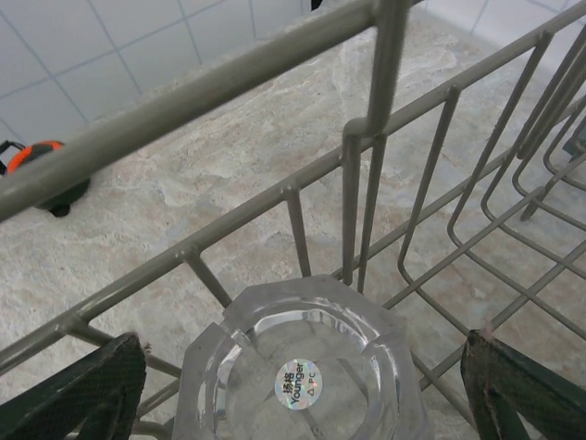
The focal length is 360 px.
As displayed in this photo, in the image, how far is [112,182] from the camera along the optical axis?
0.316m

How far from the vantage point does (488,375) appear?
0.266ft

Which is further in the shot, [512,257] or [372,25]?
[512,257]

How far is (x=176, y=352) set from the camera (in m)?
0.232

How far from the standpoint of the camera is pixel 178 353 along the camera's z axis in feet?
0.758

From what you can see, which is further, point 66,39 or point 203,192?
point 66,39

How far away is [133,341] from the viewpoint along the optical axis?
3.55 inches

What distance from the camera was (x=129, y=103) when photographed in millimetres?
380

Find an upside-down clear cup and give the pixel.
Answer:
[301,383]

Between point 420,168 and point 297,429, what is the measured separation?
0.245 meters

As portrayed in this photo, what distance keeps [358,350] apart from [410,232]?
0.292 ft

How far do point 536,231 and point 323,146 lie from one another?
0.173 meters

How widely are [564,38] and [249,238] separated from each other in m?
0.347

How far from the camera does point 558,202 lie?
0.262 metres

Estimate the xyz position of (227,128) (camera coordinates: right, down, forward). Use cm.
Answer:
(-6.1, -8.6, 33.8)

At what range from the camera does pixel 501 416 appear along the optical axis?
80 mm

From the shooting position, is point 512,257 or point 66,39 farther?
point 66,39

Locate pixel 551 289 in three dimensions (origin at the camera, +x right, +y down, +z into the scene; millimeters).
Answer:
(165, 44, 228)
